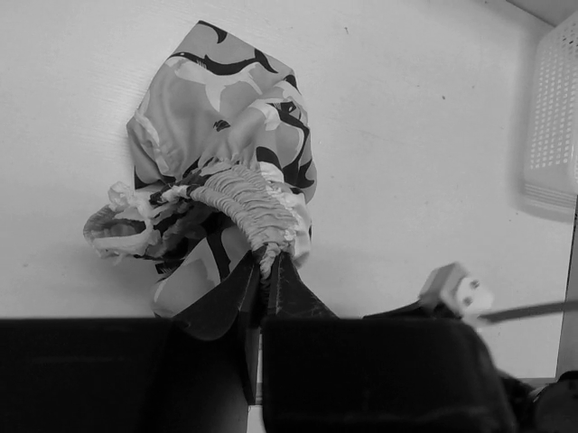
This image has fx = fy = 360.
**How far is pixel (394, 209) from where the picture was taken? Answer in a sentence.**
It's 564mm away.

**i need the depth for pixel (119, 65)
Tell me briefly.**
418mm from the camera.

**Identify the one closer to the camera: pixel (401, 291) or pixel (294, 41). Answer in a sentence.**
Pretty sure it's pixel (294, 41).

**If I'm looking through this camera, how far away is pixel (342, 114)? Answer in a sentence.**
It's roughly 527mm from the lens.

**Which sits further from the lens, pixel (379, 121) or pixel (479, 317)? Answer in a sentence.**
Pixel (379, 121) is further away.

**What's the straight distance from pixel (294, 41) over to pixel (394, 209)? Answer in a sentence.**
The distance is about 293mm.

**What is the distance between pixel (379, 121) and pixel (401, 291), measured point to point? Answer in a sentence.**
It's about 274mm.

